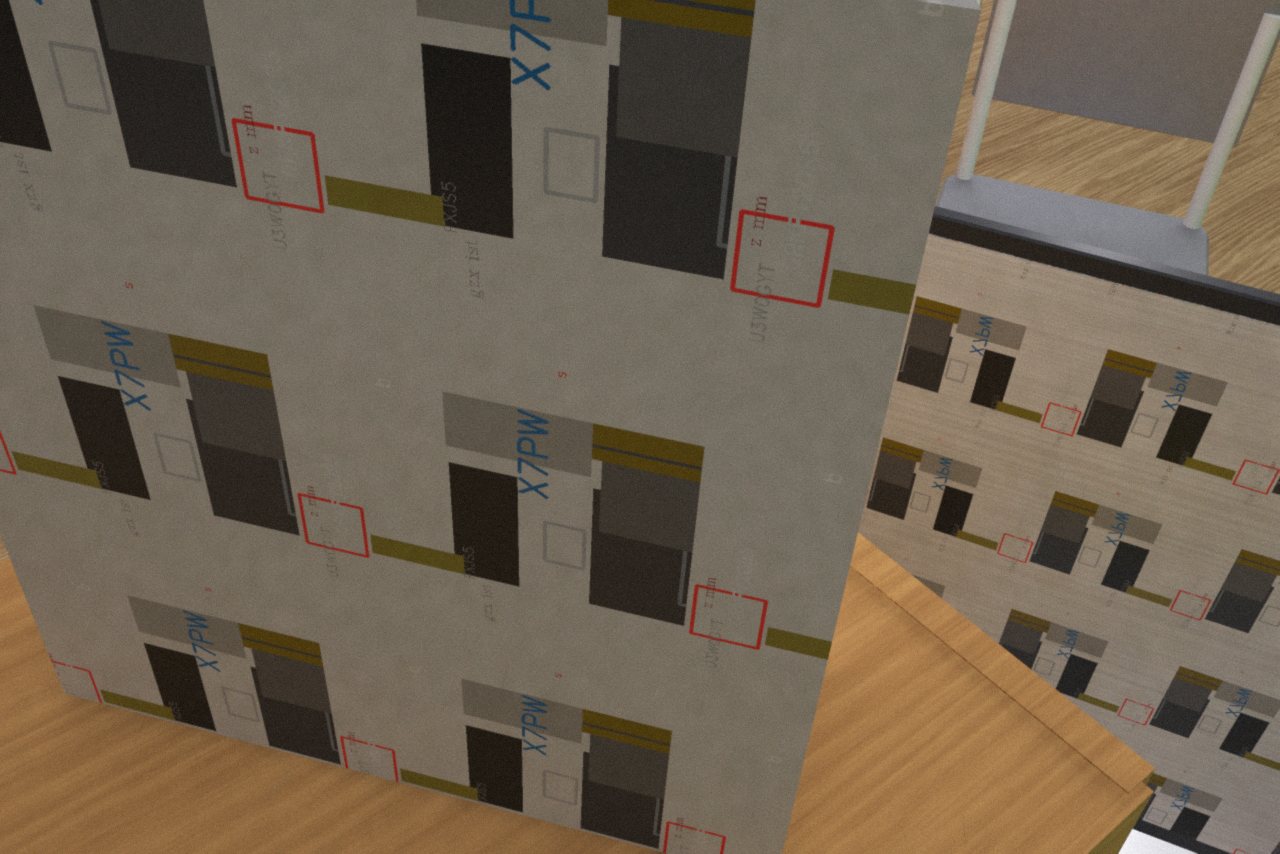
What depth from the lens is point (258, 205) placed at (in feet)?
0.648

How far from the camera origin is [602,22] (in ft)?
0.537

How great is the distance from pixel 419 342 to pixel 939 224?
0.344 meters

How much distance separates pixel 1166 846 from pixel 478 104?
78.0 cm

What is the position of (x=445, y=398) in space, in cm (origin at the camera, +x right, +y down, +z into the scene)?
(-3.3, -0.5, 21.4)

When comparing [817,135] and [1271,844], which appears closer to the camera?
[817,135]

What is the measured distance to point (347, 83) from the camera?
179mm

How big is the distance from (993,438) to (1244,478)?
10.2 centimetres

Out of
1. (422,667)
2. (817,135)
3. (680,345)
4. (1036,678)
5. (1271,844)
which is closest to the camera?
(817,135)

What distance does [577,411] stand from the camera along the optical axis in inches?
8.18

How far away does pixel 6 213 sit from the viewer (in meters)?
0.213

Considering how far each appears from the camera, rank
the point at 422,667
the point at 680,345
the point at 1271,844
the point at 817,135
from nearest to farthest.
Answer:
the point at 817,135
the point at 680,345
the point at 422,667
the point at 1271,844

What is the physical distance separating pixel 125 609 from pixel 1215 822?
56.8cm

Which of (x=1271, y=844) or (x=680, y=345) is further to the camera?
(x=1271, y=844)

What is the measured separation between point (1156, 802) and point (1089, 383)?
0.262m

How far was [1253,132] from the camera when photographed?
11.072 feet

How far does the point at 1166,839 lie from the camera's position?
2.175 feet

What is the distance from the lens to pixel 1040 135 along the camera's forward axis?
329.7cm

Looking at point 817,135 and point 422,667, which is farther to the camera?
point 422,667

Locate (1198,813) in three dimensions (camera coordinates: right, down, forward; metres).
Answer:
(0.286, 0.198, 0.641)

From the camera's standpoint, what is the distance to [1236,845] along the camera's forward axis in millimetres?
644

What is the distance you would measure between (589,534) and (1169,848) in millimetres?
710

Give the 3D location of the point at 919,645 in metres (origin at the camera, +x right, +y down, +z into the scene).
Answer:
(0.075, 0.059, 0.338)
